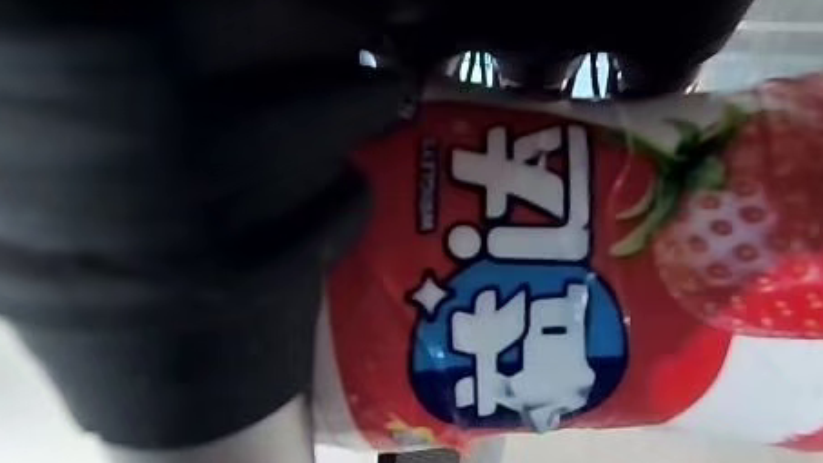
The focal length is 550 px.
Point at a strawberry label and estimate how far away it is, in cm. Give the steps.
Position in the image: (662, 260)
Endpoints: (639, 425), (641, 105)
Size in the image = √((641 - 639)² + (425 - 105)²) = 320 px
Real size ≈ 4.9 cm
Distance from the camera = focal length × real size / size in the image = 550 × 4.9 / 320 = 8.4 cm
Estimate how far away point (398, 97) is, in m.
0.065
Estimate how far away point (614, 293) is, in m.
0.079
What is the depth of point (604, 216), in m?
0.079
